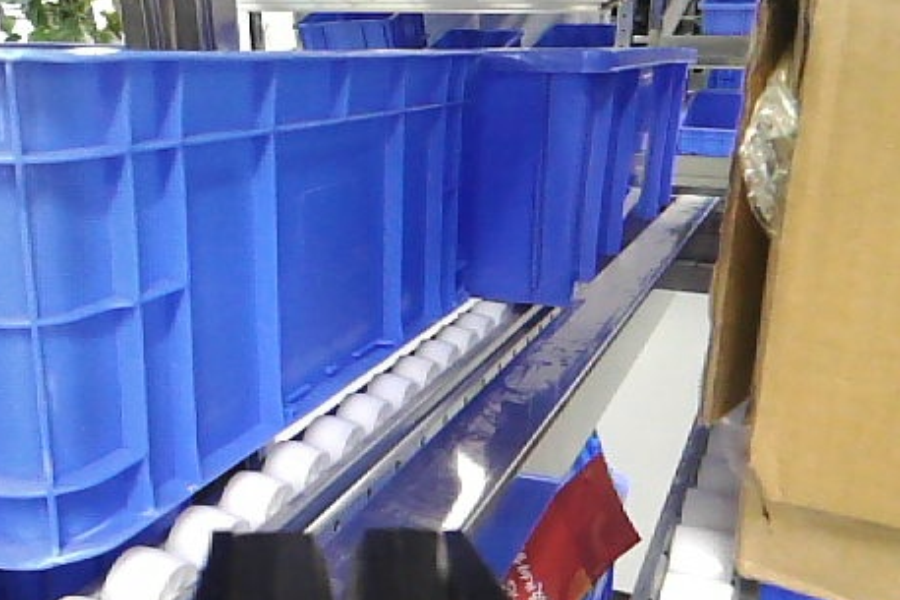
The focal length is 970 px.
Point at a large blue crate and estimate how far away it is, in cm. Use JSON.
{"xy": [28, 286], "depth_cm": 29.1}
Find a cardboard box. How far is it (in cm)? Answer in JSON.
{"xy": [840, 315], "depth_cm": 29.4}
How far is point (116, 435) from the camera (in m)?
0.335
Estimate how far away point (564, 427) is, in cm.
44.2
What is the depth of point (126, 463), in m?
0.330
